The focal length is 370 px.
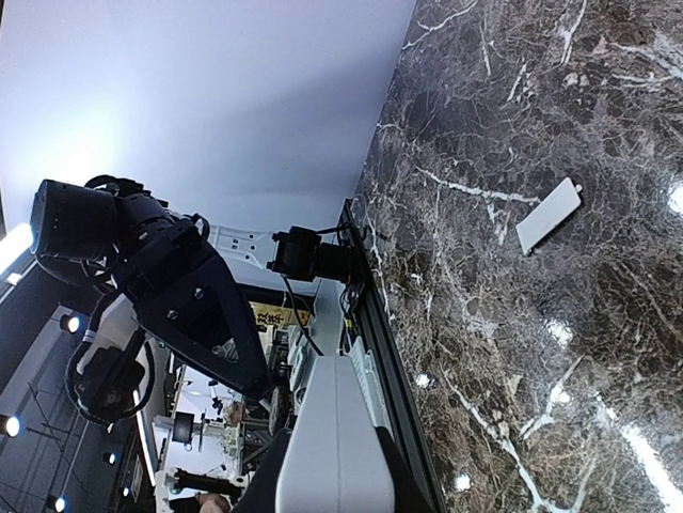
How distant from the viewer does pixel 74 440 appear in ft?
11.393

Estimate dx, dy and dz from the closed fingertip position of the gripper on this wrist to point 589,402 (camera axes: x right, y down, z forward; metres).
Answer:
(0.145, 0.030, 0.066)

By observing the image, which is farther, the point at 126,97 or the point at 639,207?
the point at 126,97

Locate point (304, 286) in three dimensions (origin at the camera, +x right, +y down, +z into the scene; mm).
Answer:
(-69, 77, 943)

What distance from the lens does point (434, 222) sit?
0.394 metres

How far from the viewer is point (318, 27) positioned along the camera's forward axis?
2.035 ft

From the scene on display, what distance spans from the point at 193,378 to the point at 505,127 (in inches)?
159.52

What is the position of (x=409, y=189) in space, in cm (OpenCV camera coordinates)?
(10.5, -9.1, 48.2)

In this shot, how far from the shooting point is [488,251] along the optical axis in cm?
28.9

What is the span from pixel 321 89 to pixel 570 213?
0.600 meters

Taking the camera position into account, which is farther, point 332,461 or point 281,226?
point 281,226

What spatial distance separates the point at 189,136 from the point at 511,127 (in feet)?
2.110

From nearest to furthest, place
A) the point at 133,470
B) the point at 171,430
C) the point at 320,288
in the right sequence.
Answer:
the point at 320,288 < the point at 171,430 < the point at 133,470

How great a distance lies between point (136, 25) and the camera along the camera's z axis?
22.47 inches

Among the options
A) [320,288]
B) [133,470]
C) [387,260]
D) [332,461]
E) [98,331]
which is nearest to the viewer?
[332,461]

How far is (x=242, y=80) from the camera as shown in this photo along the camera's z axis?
661mm

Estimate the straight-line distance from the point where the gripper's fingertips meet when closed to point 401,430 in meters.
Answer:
0.313

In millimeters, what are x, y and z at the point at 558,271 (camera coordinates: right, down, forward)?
(148, 10, 207)

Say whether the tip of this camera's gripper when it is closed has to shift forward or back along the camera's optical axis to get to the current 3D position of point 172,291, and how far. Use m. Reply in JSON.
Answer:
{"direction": "forward", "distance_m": 0.113}

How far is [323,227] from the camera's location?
0.841 metres

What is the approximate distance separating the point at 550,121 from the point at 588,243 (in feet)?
0.338

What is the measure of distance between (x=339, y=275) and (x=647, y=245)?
1.704 ft

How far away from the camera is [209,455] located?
302.7 centimetres

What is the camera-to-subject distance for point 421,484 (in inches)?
2.51

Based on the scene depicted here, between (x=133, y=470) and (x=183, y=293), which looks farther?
(x=133, y=470)

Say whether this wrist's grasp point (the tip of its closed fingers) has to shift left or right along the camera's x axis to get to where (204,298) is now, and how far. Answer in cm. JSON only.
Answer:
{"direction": "left", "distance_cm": 7.7}

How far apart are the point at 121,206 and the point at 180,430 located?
3483 mm
